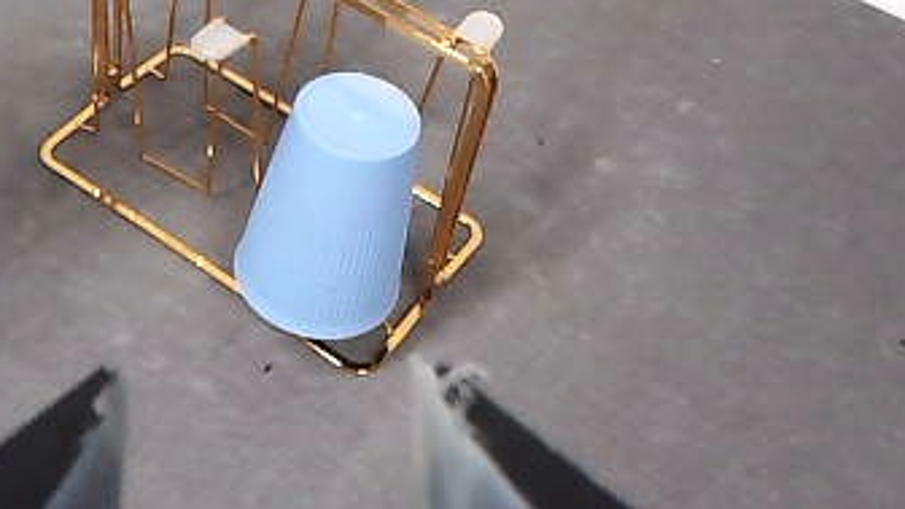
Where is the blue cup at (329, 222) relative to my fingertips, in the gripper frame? right by 1.7 cm, down by 14.1 cm, forward by 36.2 cm
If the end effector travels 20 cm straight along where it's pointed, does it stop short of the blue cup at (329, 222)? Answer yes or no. yes
